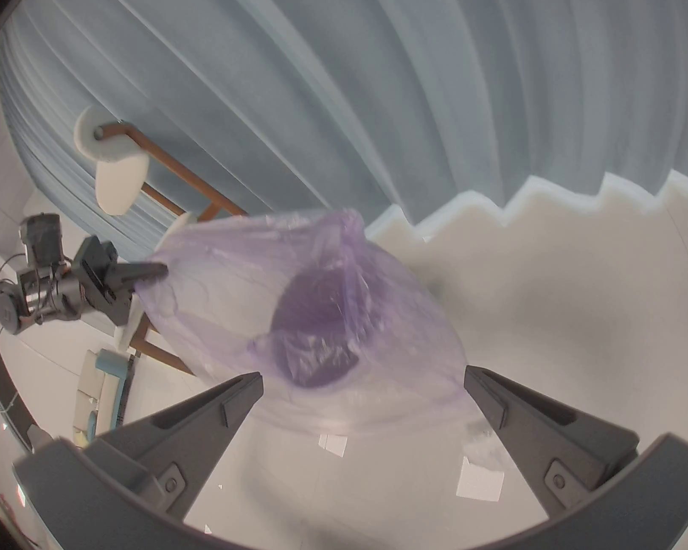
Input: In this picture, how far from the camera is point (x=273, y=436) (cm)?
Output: approximately 53.0 centimeters
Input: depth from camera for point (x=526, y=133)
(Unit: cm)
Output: approximately 28.7 centimeters
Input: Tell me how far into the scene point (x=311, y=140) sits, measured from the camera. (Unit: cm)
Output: approximately 45.1 centimeters
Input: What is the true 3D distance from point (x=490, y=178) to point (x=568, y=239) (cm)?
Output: approximately 21.4 centimeters
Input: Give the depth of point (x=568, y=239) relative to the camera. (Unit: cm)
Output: approximately 30.8 centimeters
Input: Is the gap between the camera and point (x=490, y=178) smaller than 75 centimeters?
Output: yes
